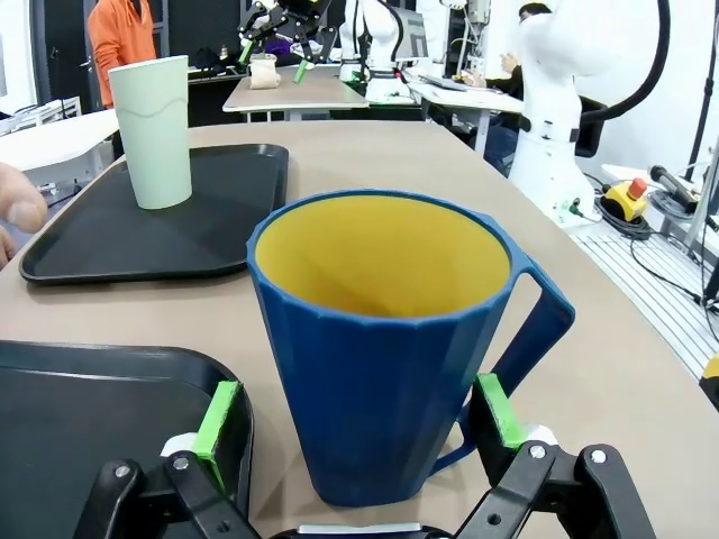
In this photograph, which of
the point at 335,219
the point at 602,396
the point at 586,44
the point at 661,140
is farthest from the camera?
the point at 661,140

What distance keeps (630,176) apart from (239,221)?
102.1 cm

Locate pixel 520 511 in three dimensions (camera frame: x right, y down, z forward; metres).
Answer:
(0.034, 0.050, 0.071)

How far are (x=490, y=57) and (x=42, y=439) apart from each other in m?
4.46

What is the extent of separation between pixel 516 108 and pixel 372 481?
6.157ft

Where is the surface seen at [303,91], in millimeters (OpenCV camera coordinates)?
(-255, -854, 1742)

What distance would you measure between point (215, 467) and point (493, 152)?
7.407 feet

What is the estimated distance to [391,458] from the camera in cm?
12.4

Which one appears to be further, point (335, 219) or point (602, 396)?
point (602, 396)

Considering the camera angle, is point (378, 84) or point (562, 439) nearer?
point (562, 439)

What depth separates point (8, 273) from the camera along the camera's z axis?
0.941 feet

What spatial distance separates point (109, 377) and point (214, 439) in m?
0.15

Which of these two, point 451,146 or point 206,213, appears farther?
point 451,146

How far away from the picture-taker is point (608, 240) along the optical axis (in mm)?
682

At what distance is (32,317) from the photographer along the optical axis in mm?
241

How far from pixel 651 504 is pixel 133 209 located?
19.89 inches

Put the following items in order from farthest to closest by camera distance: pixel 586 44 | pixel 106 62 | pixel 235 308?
pixel 106 62, pixel 586 44, pixel 235 308

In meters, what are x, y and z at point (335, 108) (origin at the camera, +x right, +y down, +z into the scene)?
(-0.092, -0.651, 1.490)

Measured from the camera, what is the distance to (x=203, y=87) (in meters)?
3.55

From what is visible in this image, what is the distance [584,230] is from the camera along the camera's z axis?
68.0 cm

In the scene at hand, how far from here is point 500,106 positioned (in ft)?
5.33

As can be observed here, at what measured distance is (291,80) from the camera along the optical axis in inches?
80.81

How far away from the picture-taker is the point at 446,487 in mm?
166
